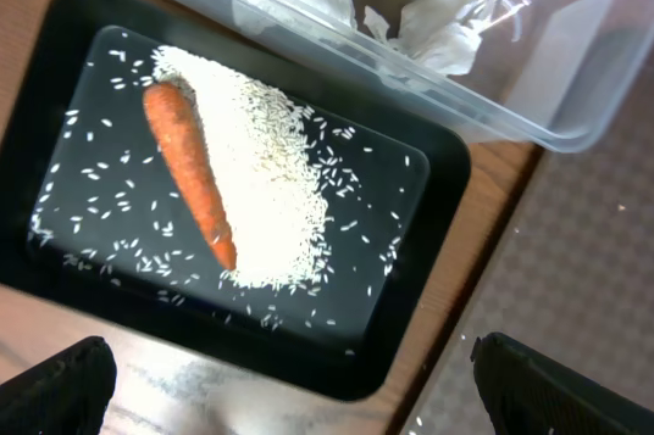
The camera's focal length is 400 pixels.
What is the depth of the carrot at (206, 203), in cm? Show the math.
Physical span ≈ 12.8 cm
Edges: (156, 85), (234, 267)
Apparent span = √((234 - 156)² + (267 - 85)²) = 198 px
Depth = focal length × physical span / apparent span = 400 × 12.8 / 198 = 25.9 cm
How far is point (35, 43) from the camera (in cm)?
22.2
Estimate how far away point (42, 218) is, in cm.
27.0
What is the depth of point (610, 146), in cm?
29.4
